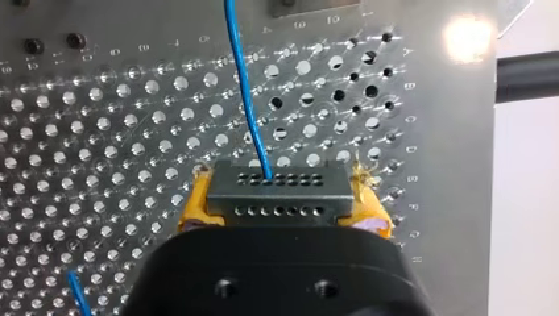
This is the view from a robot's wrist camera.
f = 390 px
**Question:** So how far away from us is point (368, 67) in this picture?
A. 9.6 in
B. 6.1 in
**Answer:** A

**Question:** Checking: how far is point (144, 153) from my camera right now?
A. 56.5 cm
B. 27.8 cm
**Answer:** B

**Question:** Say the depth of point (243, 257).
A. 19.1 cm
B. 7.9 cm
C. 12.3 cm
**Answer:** B

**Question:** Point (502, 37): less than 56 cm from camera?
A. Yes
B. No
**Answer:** A

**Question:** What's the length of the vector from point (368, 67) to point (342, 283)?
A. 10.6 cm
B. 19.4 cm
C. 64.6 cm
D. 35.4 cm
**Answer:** B

